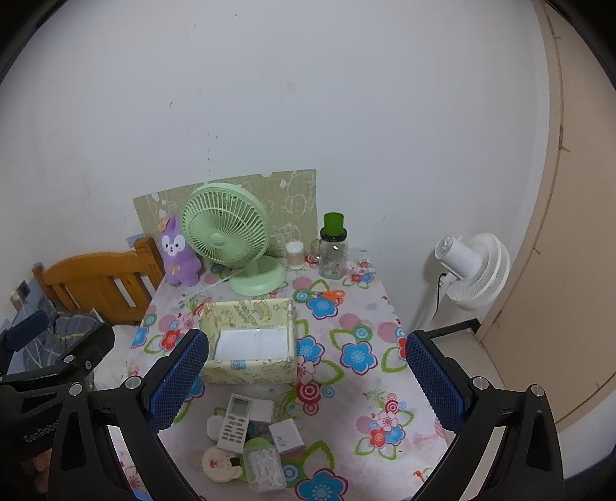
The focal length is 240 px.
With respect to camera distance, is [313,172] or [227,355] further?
[313,172]

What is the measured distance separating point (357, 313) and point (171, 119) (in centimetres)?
73.1

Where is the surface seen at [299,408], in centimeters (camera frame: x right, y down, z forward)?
(-1.3, 27.3, 38.9)

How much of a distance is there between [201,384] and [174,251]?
0.399 m

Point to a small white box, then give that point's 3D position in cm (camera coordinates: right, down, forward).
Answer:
[286,436], at (-3.4, 29.1, 32.4)

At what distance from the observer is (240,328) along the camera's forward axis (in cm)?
53.1

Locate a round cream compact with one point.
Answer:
(220, 464)

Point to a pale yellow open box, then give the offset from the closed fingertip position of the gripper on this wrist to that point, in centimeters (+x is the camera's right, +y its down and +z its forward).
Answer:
(250, 343), offset (-12.7, 14.4, 37.9)

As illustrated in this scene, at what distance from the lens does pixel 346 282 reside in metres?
0.674

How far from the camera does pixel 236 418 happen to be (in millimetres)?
346

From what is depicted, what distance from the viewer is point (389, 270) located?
89.0 centimetres

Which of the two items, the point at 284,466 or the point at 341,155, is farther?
the point at 341,155

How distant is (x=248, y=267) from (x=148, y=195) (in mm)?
409

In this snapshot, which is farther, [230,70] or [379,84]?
[379,84]

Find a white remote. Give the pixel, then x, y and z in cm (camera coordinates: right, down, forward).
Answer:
(235, 422), at (-12.5, 28.0, 33.8)

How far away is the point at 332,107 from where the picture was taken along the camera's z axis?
536mm

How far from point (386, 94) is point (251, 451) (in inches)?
34.69

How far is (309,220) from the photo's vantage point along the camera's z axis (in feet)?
2.405

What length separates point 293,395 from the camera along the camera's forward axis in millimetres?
414

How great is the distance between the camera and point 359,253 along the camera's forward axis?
786mm

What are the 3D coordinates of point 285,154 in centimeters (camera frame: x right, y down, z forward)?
(-5.7, -30.1, 60.6)
